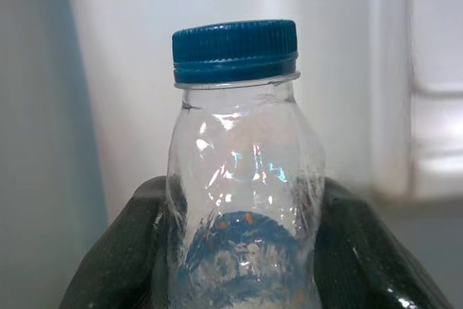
Q: Width of the matt blue ridged cap please.
A: Probably around 11 mm.
Q: What depth does the camera see the matt blue ridged cap at?
A: Its depth is about 65 mm.
Q: What's the biggest dimension of the matt blue ridged cap?
A: 27 mm or so.
